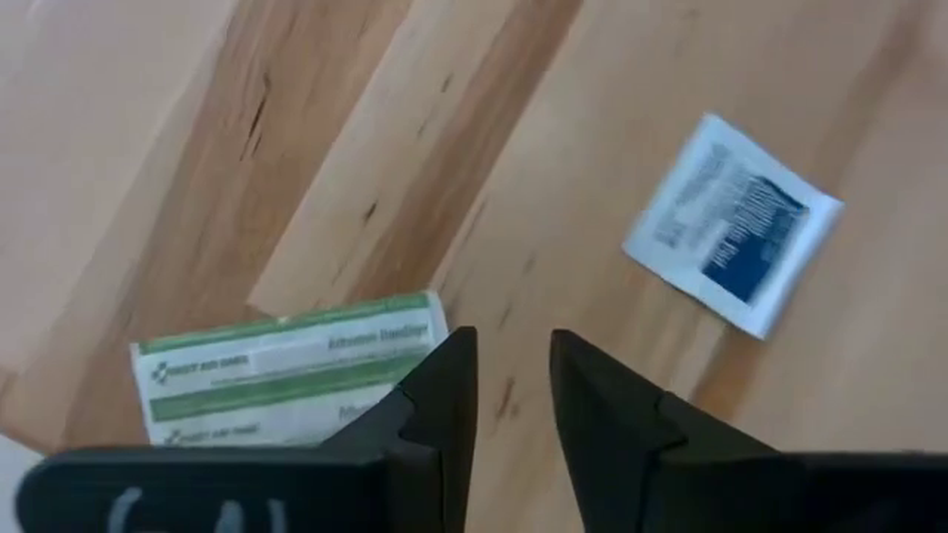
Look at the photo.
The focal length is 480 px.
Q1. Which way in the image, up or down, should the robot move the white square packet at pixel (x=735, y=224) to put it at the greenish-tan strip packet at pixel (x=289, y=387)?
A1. down

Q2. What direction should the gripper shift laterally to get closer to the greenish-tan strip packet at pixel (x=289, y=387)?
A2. left

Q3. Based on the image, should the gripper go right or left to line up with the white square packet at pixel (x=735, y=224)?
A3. right

